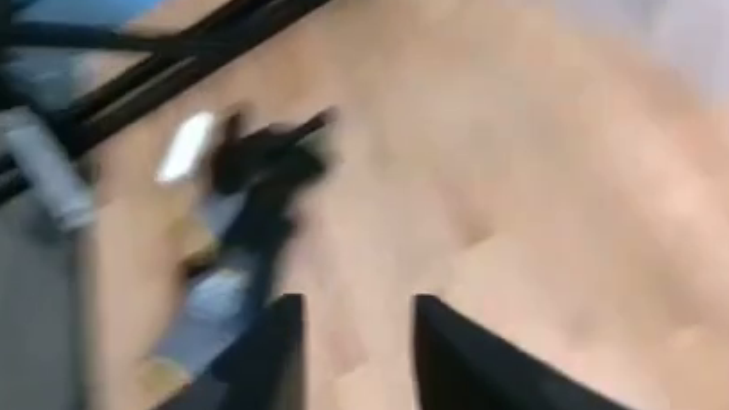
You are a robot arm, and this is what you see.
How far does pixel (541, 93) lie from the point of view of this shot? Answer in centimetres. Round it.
49
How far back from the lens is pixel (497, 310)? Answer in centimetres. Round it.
43
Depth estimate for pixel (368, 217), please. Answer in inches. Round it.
20
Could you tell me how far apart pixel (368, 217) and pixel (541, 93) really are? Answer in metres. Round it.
0.18
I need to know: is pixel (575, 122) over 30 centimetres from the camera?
yes
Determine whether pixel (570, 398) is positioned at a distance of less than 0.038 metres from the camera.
no
